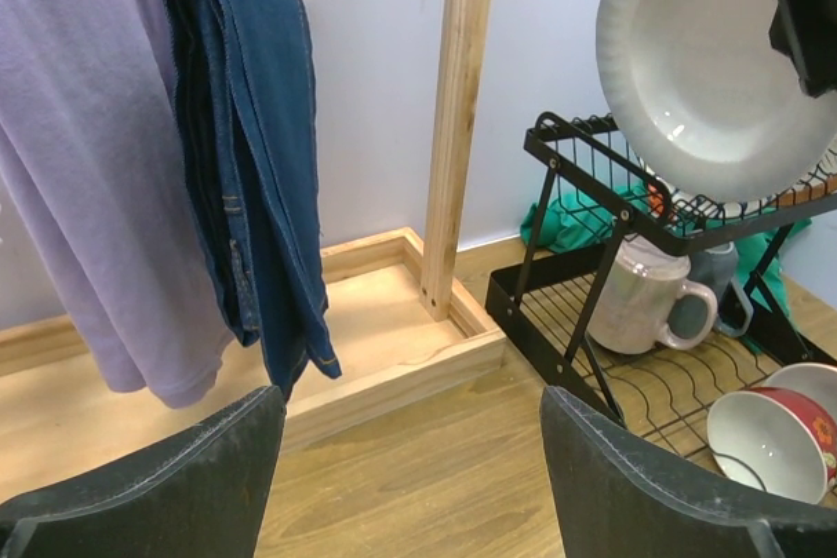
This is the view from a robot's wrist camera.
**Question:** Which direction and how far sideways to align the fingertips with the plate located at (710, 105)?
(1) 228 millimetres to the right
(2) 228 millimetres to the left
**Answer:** 1

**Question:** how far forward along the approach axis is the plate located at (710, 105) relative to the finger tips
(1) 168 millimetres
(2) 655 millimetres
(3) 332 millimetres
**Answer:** 3

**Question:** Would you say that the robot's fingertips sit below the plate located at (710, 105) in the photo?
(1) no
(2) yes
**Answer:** 2

